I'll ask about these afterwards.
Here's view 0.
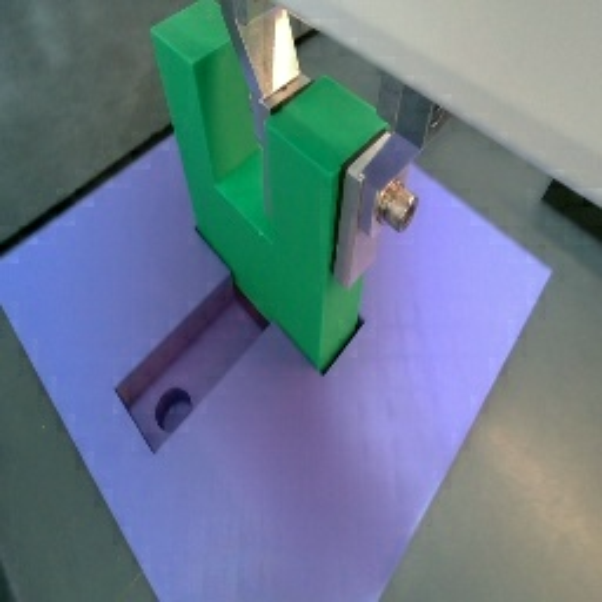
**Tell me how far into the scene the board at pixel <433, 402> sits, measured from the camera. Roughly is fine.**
0.18 metres

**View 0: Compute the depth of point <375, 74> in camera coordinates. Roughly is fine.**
0.39 metres

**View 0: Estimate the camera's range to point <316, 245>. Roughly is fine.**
0.14 metres

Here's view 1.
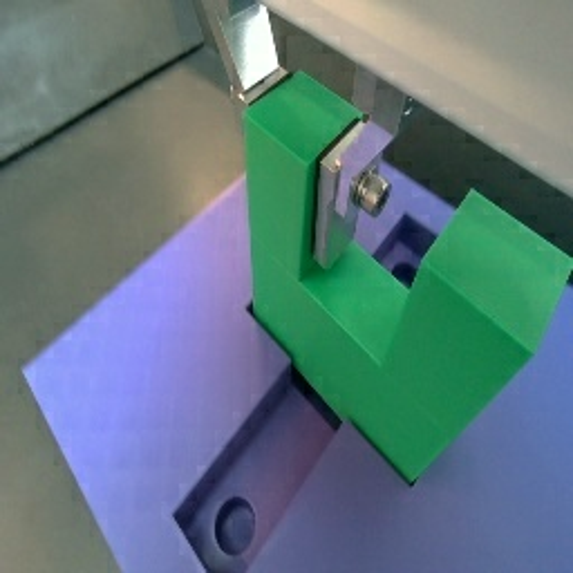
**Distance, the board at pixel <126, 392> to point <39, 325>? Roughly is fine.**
0.13 metres

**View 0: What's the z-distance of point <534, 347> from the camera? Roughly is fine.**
0.25 metres

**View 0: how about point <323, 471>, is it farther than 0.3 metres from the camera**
no

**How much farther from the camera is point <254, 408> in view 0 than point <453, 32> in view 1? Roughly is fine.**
0.11 metres

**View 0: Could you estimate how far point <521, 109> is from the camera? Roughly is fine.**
0.06 metres

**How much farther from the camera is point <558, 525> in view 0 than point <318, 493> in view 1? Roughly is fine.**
0.06 metres

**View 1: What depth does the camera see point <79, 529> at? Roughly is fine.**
0.19 metres

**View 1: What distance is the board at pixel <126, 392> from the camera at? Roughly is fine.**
0.17 metres

